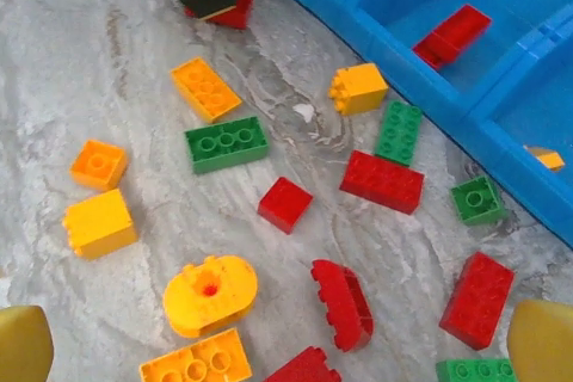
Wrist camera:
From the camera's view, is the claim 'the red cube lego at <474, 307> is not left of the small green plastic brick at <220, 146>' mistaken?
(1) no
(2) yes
1
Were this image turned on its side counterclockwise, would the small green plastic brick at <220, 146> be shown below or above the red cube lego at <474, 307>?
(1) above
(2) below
2
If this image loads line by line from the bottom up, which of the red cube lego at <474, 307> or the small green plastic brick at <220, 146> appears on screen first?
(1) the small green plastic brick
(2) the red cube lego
2
